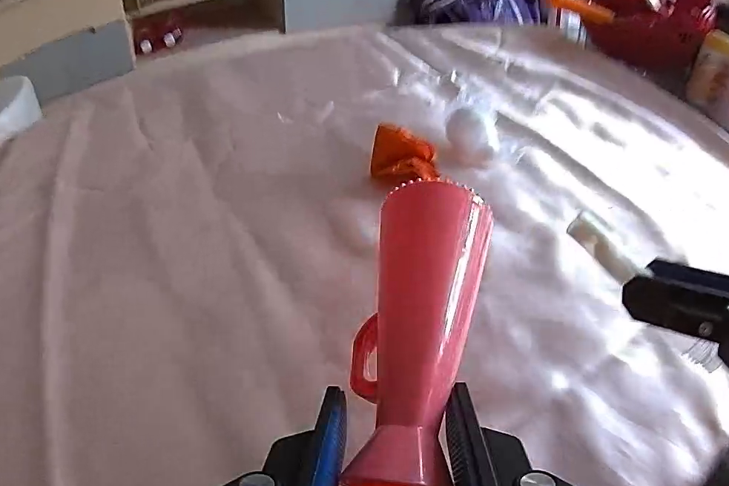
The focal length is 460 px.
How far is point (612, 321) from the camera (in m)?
0.23
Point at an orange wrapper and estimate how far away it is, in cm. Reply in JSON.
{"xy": [400, 153], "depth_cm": 27.5}
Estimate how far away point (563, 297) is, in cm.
23.4
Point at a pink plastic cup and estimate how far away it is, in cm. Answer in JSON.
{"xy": [430, 319], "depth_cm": 11.0}
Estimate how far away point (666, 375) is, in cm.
20.3
